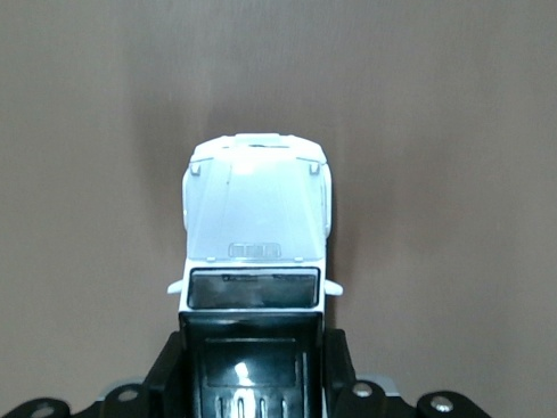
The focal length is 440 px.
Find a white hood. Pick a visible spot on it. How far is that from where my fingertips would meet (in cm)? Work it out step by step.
Where the fingertips would meet: at (258, 354), depth ≈ 16.4 cm
White hood: at (255, 212), depth ≈ 13.8 cm
Forward = object depth − fingertip depth = 13.8 − 16.4 = -2.6 cm
Right of the fingertips ≈ 0.1 cm
Down from the fingertips ≈ -5.4 cm
Straight-line distance = √(forward² + right² + down²) = √((-2.6)² + 0.1² + (-5.4)²) = 6.0 cm
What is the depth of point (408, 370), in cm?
18.6
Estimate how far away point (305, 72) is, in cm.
16.9
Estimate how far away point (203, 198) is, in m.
0.139
